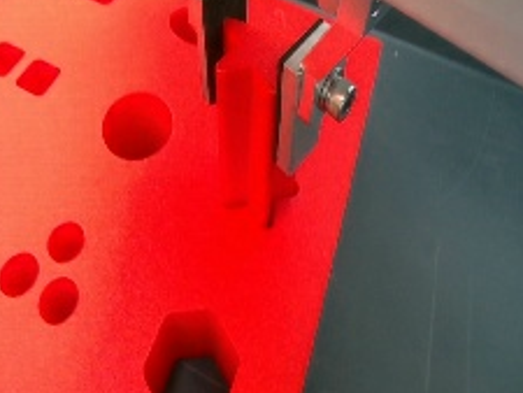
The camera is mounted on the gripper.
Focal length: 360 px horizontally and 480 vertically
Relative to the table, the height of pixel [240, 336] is 48 mm.
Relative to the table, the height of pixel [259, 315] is 48 mm.
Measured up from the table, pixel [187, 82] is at 48 mm.
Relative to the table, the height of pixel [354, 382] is 0 mm.
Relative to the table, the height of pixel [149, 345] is 48 mm.
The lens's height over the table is 188 mm.
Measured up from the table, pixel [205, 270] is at 48 mm.
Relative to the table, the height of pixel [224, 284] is 48 mm.
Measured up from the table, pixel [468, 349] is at 0 mm.
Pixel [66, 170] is 48 mm above the table.
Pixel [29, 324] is 48 mm above the table.
